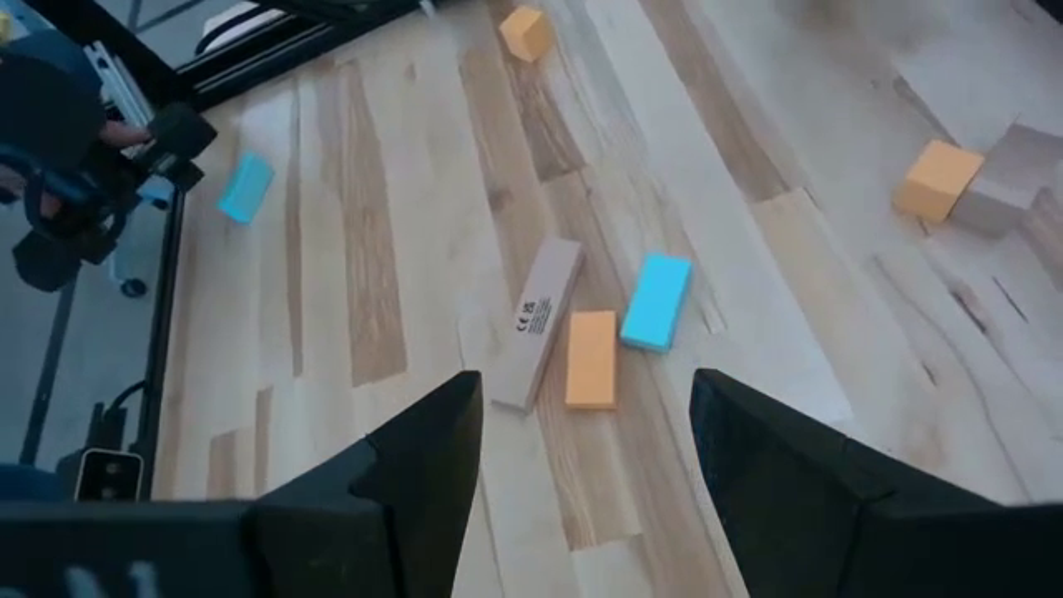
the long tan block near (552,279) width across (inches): 1
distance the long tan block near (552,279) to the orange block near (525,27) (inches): 10
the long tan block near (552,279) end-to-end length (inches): 5
